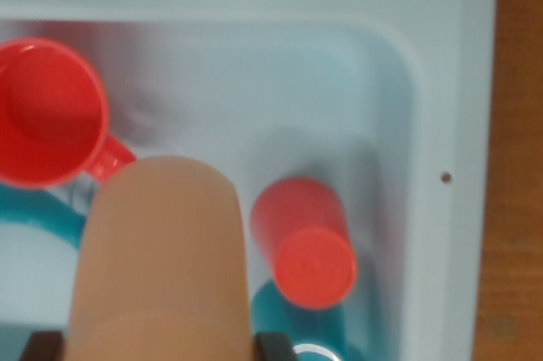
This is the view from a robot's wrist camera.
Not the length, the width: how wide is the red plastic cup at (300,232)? 3.5 centimeters.
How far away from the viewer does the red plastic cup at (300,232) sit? 32.1 centimeters.
